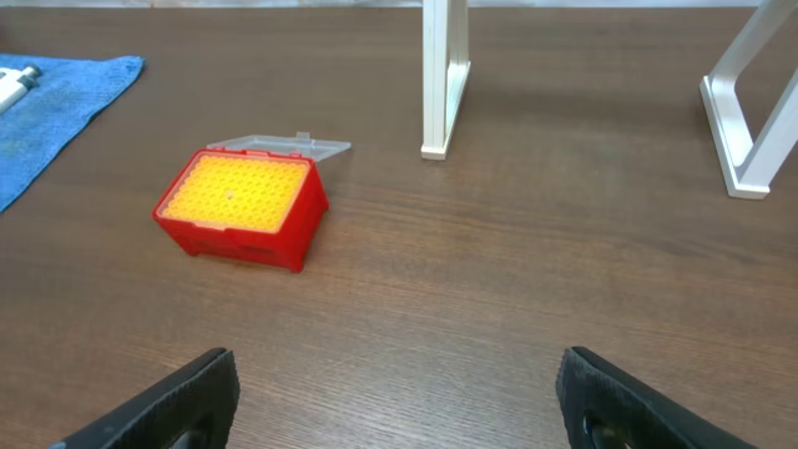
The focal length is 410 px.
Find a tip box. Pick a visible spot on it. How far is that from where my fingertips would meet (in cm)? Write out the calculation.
Where the fingertips would meet: at (397, 353), depth ≈ 9.9 cm
Tip box: at (243, 206), depth ≈ 34.1 cm
Forward = object depth - fingertip depth = 34.1 - 9.9 = 24.2 cm
Right of the fingertips ≈ -12.8 cm
Down from the fingertips ≈ -4.9 cm
Total distance = sqrt(forward^2 + right^2 + down^2) = sqrt(24.2^2 + (-12.8)^2 + (-4.9)^2) = 27.8 cm
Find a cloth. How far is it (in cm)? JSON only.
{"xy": [56, 105], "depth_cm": 57.3}
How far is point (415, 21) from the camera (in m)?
0.60
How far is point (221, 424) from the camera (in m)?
0.09
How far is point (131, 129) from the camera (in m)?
0.52
